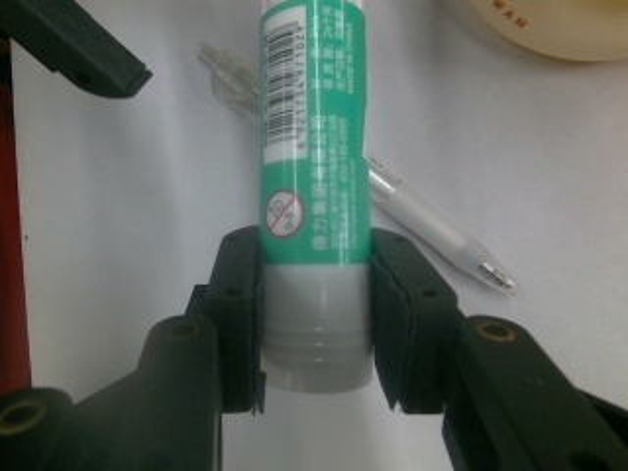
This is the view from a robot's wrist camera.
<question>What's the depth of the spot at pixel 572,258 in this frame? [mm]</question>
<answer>159 millimetres</answer>
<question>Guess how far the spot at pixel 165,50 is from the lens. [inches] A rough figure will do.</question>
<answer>7 inches</answer>
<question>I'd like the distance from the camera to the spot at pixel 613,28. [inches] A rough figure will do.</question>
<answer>6 inches</answer>
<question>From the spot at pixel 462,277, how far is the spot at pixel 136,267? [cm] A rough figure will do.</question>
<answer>12 centimetres</answer>
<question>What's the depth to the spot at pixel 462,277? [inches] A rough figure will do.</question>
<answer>6 inches</answer>
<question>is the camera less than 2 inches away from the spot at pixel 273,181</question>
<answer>No</answer>
